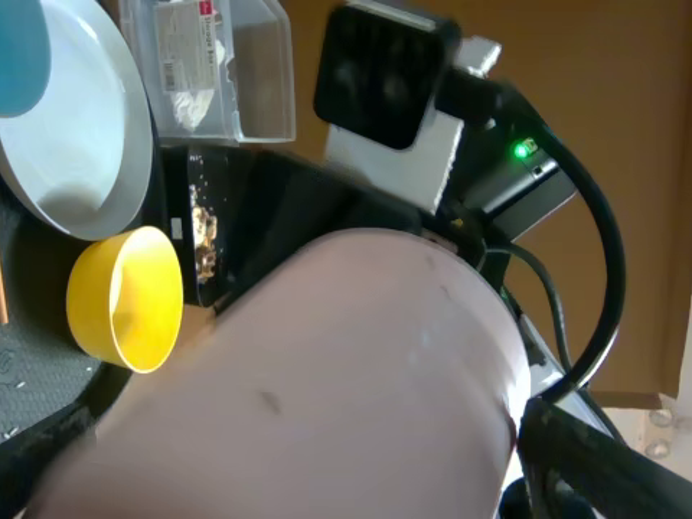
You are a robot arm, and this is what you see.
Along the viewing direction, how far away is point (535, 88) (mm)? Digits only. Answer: 770
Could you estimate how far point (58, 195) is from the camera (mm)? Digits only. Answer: 328
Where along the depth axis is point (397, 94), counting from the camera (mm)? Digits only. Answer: 153
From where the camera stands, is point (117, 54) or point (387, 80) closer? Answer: point (387, 80)
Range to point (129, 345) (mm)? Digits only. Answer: 377
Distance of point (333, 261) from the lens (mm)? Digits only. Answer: 108
